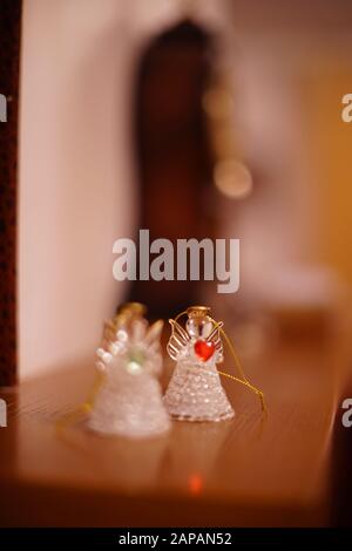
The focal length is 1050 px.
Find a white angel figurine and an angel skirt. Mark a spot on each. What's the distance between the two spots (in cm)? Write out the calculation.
White angel figurine: at (129, 378), depth ≈ 40.8 cm
Angel skirt: at (129, 407), depth ≈ 40.6 cm
Difference across the image ≈ 1.1 cm
Depth difference = 40.8 − 40.6 = 0.2 cm
Distance = √(difference across the image² + depth difference²) = √(1.1² + 0.2²) = 1.1 cm
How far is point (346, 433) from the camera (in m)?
0.450
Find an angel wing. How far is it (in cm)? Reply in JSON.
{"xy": [177, 340], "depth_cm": 44.3}
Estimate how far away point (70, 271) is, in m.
0.752
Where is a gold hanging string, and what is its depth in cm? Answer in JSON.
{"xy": [238, 367], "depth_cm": 55.6}
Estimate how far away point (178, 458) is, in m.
0.385
